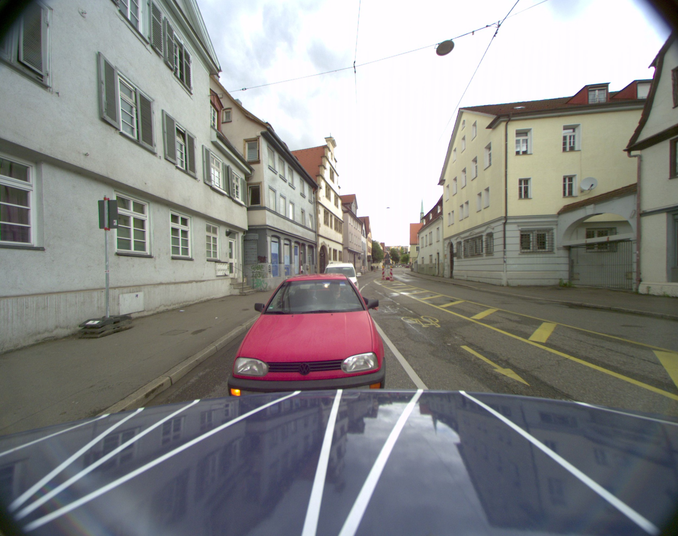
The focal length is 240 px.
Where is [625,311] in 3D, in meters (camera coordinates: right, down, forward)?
(9.48, 1.35, 7.92)

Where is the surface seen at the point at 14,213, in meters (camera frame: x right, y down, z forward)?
(-6.20, -1.09, 4.53)

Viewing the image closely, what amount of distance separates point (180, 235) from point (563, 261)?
20.8 metres

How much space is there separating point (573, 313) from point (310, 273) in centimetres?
1845

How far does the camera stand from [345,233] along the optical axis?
37564 mm

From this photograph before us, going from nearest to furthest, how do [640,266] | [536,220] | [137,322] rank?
[137,322], [640,266], [536,220]

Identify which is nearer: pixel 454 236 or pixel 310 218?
pixel 310 218

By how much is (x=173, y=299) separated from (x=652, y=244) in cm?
1911

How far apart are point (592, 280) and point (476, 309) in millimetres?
12533

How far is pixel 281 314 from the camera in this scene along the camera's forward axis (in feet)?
14.4

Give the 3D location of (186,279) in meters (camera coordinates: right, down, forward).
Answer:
(-5.71, 0.32, 8.82)

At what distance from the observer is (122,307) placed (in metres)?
6.14

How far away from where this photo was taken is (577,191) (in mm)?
14817

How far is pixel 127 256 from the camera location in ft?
21.5

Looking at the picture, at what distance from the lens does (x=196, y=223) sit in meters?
9.49

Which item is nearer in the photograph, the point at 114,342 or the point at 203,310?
the point at 114,342

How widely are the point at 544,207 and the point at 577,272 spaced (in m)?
4.57

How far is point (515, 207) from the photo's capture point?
50.1 feet

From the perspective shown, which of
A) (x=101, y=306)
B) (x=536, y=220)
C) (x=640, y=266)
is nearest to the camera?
(x=101, y=306)

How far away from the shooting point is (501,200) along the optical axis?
15.6 meters

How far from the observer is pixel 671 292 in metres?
9.42

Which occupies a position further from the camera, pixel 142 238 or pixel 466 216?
pixel 466 216

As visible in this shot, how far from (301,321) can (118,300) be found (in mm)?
5806
